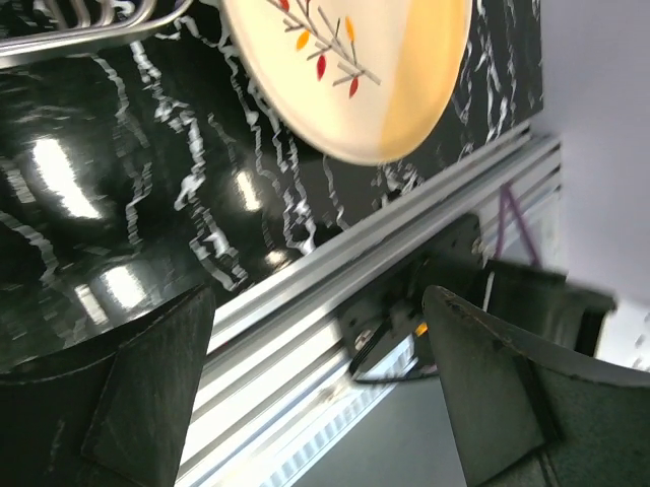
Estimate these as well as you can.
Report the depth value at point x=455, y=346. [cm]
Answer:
approximately 11.8 centimetres
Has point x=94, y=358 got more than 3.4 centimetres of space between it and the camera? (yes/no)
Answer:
yes
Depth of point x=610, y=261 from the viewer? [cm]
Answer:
approximately 53.8 centimetres
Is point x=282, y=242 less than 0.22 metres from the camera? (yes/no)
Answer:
no
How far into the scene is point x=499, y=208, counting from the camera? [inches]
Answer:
approximately 17.6 inches
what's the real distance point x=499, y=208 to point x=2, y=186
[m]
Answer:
approximately 0.437 metres
